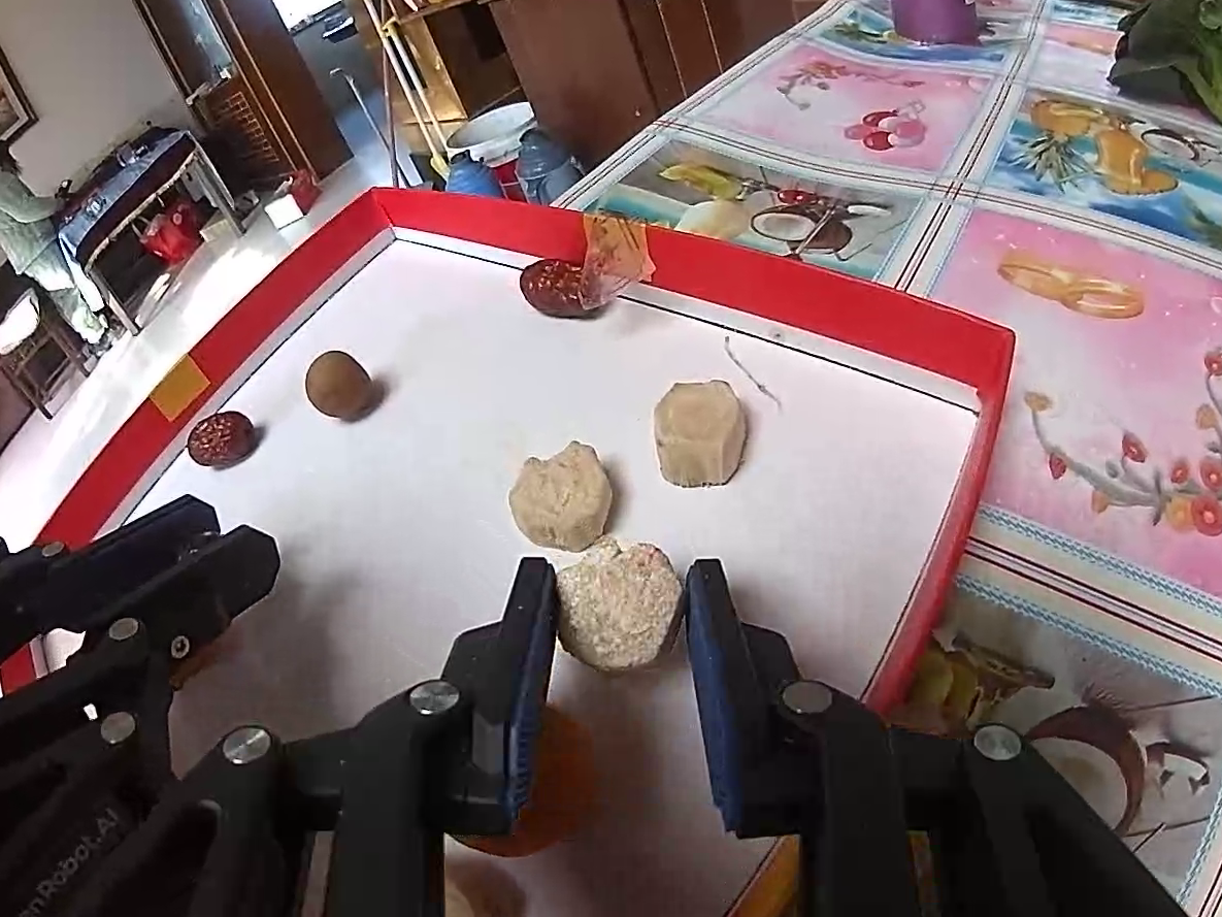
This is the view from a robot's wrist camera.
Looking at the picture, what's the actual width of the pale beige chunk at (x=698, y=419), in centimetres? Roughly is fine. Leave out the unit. 2
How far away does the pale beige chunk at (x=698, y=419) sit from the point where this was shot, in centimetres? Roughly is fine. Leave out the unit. 15
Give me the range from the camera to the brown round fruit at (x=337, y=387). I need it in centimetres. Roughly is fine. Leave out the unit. 19
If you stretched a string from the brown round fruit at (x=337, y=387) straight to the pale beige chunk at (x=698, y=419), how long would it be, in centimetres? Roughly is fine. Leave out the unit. 12
